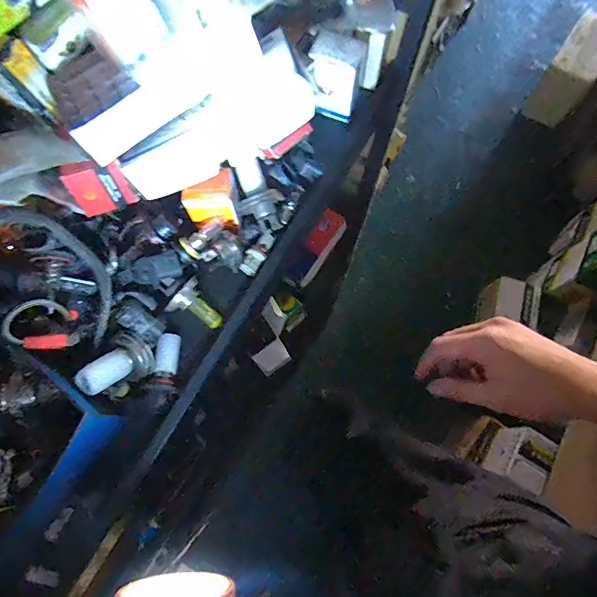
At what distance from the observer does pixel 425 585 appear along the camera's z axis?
60.0cm

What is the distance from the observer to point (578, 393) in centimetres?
34.7

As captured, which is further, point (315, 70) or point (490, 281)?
point (490, 281)

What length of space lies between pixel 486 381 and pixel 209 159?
32.9cm

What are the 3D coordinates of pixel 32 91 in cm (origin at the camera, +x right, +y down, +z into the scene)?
(-21.6, -16.8, 33.6)

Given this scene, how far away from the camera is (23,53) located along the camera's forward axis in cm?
31.7

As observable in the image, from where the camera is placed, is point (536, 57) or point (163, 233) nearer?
point (163, 233)

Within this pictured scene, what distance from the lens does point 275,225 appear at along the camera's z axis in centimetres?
40.4

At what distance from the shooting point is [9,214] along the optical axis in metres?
0.315

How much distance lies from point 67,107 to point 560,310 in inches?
60.87

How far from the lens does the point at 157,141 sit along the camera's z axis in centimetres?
35.4

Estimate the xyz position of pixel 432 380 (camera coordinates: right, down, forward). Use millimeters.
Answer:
(135, 83, 418)

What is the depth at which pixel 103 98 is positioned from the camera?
1.046 ft

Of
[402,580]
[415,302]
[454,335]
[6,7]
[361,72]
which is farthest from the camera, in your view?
[415,302]

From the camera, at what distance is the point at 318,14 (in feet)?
1.268

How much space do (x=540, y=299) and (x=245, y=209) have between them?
4.741 feet

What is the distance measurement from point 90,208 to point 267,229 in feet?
0.522

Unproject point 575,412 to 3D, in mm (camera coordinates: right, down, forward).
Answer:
(237, 98, 355)

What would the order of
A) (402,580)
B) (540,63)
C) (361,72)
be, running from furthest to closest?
1. (540,63)
2. (402,580)
3. (361,72)

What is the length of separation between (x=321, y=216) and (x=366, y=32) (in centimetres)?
34.7

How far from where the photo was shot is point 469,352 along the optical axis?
0.379 meters

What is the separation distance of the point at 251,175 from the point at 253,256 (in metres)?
0.076

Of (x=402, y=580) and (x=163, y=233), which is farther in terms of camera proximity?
(x=402, y=580)
